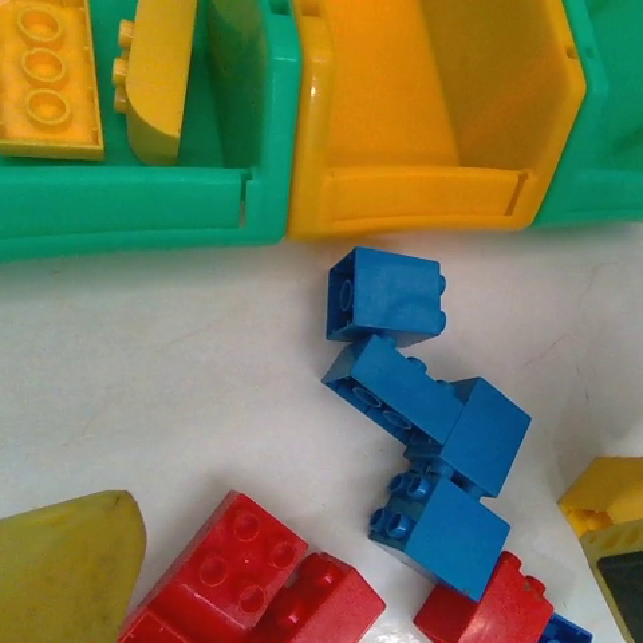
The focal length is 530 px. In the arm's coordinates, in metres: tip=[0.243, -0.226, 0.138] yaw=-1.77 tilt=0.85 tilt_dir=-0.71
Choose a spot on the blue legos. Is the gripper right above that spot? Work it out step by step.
Blue legos: at (422, 402)
Spot straight below the gripper: (249, 491)
Offset right in the picture ≈ 0.057 m
Offset up in the picture ≈ 0.033 m
Picture right, in the arm's axes = (cos(yaw), sin(yaw)) = (cos(-1.77), sin(-1.77)) = (-0.198, -0.980)
Picture up, in the arm's axes = (-sin(yaw), cos(yaw)) = (0.980, -0.198)
Move = offset right × picture right + offset up × picture up = 0.057 × (-0.198, -0.980) + 0.033 × (0.980, -0.198) = (0.021, -0.062) m
Goal = tip + move = (0.243, -0.226) + (0.021, -0.062) = (0.264, -0.288) m
Length of the move = √(0.021² + (-0.062)²) = 0.065 m
Lined up (within 0.02 m)? 0.065 ≥ 0.02, so no
